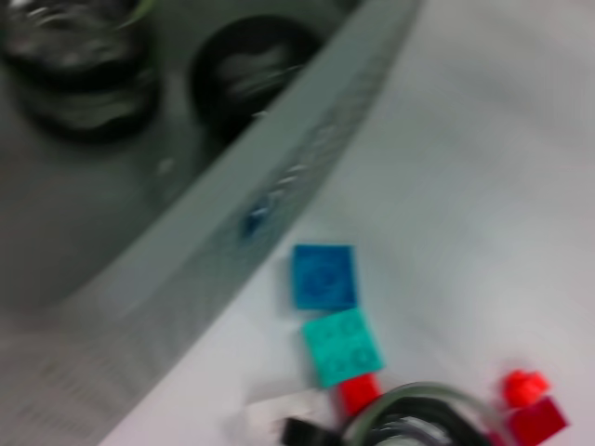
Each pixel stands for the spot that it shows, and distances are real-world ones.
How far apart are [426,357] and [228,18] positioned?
22.7cm

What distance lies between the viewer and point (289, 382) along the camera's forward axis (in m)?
0.267

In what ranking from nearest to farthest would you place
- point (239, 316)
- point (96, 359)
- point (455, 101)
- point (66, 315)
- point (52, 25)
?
point (66, 315) → point (96, 359) → point (52, 25) → point (239, 316) → point (455, 101)

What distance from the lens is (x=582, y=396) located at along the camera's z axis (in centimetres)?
28.6

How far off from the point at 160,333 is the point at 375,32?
0.113 metres

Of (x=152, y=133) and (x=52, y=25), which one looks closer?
(x=52, y=25)

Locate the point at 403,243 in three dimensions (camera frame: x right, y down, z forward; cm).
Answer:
(6.0, 0.9, 30.5)

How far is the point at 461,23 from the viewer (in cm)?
37.4

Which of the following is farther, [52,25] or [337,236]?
[337,236]

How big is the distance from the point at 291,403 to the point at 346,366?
32 mm

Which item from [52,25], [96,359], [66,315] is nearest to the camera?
[66,315]

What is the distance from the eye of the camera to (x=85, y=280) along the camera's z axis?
0.269m

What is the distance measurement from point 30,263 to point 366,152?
18.5 centimetres

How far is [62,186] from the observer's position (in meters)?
0.286

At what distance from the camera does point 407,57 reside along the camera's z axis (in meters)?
0.356

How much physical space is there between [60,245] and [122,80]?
85 mm

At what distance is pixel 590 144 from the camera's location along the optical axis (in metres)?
0.349

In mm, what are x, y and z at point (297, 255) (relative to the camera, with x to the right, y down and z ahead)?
(3, 14, 284)

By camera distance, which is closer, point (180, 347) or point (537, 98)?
point (180, 347)

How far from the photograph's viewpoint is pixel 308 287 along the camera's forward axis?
0.279 meters

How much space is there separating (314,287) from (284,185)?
9.9 cm

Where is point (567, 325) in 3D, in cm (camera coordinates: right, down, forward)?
(14.5, 5.2, 30.0)

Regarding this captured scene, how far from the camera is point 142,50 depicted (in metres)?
0.247
